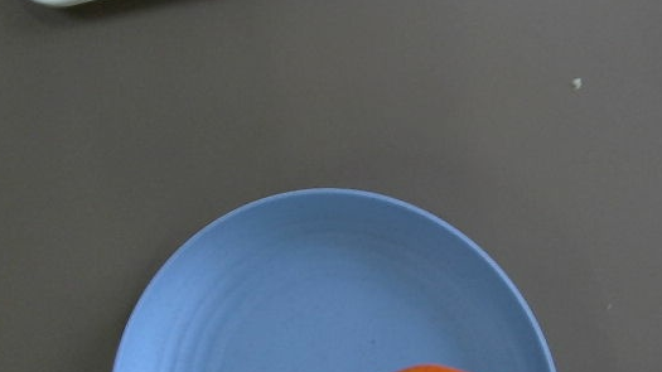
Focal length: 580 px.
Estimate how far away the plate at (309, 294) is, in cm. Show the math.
Real span ≈ 20.7 cm
Opposite edges: (116, 359), (523, 301)
Span in pixels = √((523 − 116)² + (359 − 301)²) = 411 px
Depth = focal length × real span ÷ span in pixels = 580 × 20.7 ÷ 411 = 29.2 cm
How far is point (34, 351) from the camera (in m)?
0.334
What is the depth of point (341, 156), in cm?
32.6
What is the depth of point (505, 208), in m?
0.312
